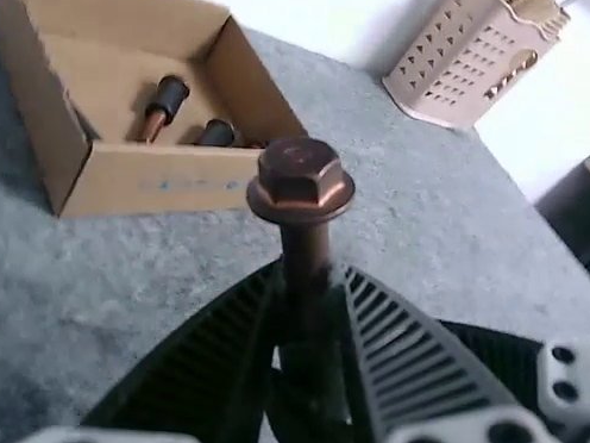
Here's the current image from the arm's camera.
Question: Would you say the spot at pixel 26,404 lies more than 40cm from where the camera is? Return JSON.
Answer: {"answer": false}

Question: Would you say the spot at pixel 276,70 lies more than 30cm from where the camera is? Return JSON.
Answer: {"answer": true}

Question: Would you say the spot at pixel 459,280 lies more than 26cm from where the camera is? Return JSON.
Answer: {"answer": true}

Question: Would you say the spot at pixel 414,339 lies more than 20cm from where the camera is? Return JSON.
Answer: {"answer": false}

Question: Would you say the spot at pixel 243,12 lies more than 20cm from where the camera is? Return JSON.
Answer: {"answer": true}

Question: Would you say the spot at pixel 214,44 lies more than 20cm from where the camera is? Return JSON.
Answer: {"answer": true}

